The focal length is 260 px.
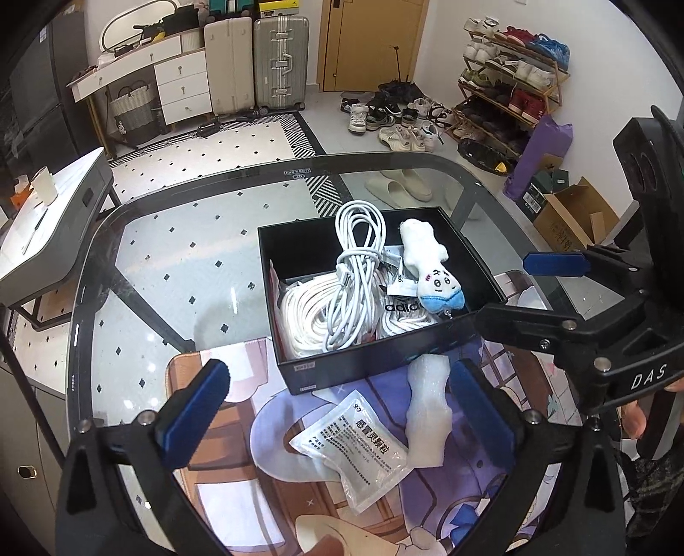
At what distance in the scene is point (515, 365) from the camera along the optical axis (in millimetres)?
217

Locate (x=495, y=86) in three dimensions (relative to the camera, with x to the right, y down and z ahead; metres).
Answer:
(0.916, -1.164, 1.010)

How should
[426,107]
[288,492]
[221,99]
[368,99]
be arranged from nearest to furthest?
[288,492], [221,99], [426,107], [368,99]

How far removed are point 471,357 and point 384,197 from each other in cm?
84.9

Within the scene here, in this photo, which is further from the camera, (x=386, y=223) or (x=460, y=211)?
(x=460, y=211)

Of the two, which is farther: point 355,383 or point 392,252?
point 392,252

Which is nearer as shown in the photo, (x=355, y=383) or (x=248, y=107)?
(x=355, y=383)

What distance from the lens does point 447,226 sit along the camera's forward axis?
0.727 ft

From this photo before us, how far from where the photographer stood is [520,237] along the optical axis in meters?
0.351

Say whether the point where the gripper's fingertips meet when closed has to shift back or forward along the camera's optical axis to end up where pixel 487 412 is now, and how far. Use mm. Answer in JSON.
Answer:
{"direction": "back", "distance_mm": 60}

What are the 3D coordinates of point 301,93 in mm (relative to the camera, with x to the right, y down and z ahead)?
(-257, -1244, 1368)

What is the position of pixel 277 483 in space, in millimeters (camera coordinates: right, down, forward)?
(-47, 148, 149)

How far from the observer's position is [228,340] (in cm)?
63.0

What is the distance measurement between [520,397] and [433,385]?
0.381ft

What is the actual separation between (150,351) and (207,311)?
0.695ft

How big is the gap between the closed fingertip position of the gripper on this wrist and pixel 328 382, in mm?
63

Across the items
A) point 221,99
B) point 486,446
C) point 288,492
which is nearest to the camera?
point 486,446

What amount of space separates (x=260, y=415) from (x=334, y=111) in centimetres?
183.5

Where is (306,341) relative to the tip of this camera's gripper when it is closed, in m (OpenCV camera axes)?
(-0.022, 0.004, 0.041)

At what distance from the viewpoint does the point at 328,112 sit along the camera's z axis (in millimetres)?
1488

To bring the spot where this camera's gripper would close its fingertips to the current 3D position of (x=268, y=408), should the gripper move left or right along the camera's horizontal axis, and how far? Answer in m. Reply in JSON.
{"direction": "left", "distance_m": 0.055}

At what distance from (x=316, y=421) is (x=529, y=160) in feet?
4.729

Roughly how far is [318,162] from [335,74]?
1994 mm

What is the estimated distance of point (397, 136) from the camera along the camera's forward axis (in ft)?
3.834

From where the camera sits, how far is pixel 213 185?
0.343m

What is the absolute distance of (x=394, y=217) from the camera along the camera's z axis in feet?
0.741

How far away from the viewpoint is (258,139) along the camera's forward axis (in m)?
1.210
